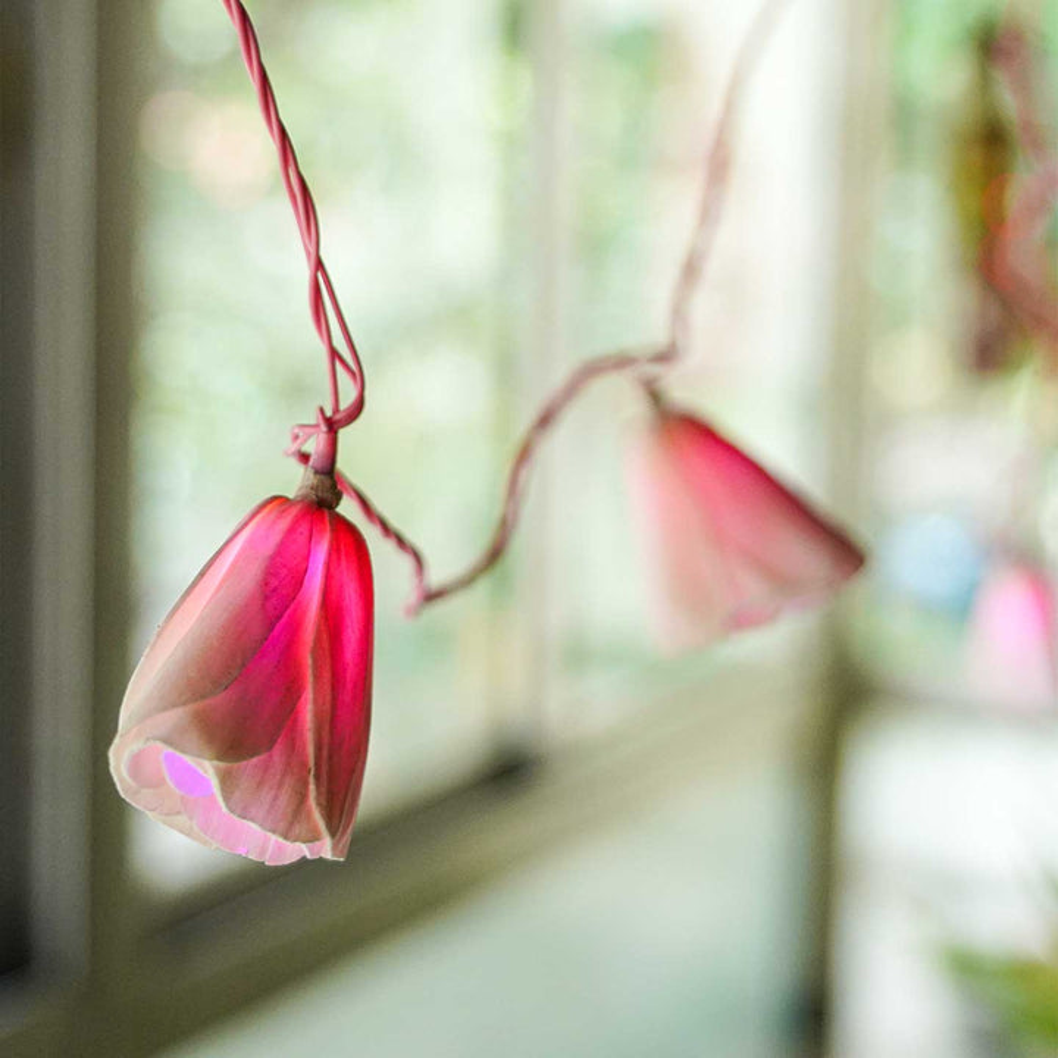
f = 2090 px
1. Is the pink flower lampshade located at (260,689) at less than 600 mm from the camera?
Yes
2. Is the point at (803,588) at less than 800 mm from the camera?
Yes
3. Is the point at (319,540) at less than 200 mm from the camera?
No
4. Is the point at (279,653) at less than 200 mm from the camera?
No
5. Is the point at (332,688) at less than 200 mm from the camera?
No
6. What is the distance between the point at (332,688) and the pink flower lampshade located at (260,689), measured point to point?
It's about 0.017 m.
